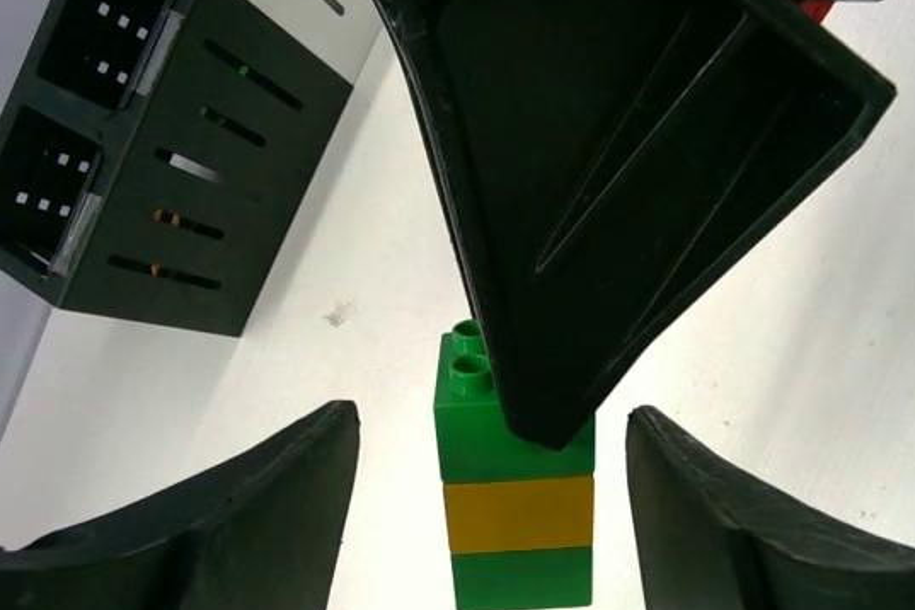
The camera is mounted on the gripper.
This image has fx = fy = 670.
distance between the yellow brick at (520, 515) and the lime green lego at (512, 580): 19 mm
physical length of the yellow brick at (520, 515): 30 mm
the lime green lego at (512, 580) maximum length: 31 mm
